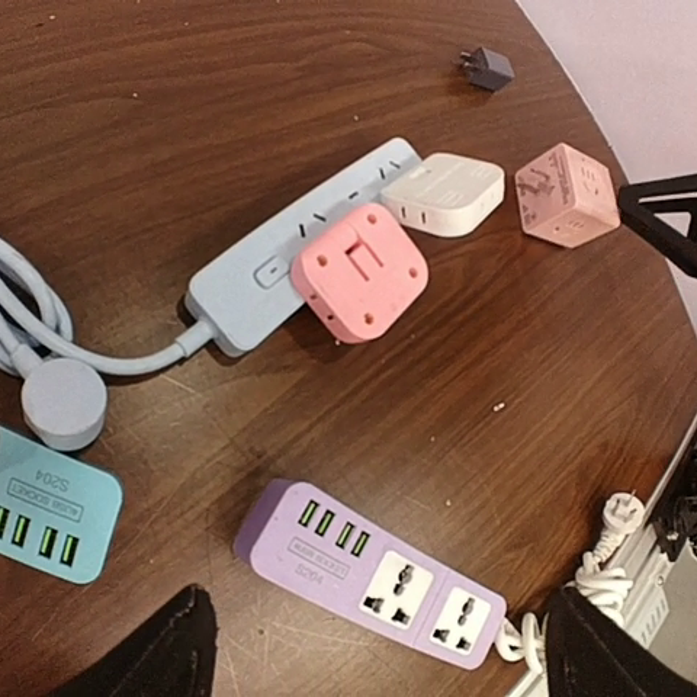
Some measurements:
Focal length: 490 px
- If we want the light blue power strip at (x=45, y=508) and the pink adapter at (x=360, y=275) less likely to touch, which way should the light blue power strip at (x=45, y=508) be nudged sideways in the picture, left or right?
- Left
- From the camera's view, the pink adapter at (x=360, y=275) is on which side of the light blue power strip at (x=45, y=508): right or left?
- Right
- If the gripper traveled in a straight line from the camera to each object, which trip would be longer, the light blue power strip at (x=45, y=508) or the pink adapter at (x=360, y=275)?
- The pink adapter
